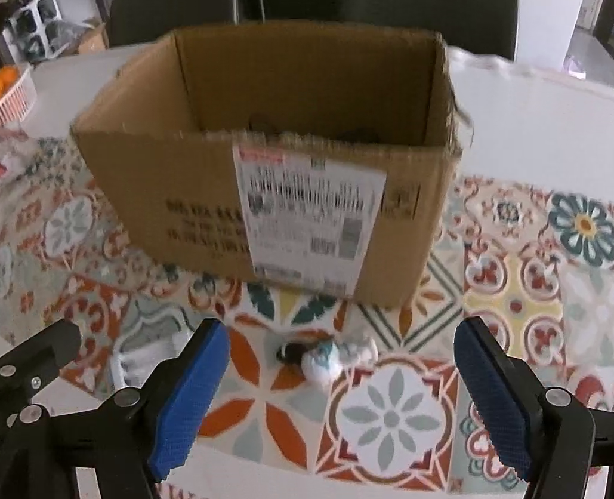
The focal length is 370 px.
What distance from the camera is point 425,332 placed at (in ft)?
0.864

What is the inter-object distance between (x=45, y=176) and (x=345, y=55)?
44.0 centimetres

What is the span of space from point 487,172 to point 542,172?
71 mm

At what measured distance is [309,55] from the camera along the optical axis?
0.265 m

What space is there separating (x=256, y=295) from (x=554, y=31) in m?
1.495

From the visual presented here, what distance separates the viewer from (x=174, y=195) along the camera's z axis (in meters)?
0.217

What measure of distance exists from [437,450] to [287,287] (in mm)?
165

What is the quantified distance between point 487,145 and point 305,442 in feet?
1.164

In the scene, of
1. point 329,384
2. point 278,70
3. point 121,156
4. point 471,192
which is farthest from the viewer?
point 471,192

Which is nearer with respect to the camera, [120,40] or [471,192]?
[471,192]

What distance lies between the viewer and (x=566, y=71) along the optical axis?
1276mm

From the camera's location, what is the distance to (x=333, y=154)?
161 mm

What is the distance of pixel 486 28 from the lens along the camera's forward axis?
0.565m

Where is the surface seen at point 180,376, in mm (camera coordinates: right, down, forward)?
(-33, 33, 88)

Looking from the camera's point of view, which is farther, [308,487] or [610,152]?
[610,152]

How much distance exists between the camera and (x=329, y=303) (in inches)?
11.24

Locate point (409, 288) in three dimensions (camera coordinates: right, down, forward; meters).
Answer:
(0.069, 0.027, 0.243)

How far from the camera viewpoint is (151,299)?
0.301m

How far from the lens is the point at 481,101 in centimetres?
41.9

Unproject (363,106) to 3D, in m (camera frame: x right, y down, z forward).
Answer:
(0.046, -0.121, 0.292)

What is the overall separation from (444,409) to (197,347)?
200 millimetres

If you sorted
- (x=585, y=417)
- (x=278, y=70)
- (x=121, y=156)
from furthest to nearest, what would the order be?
1. (x=278, y=70)
2. (x=121, y=156)
3. (x=585, y=417)

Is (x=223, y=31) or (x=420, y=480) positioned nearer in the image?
(x=420, y=480)
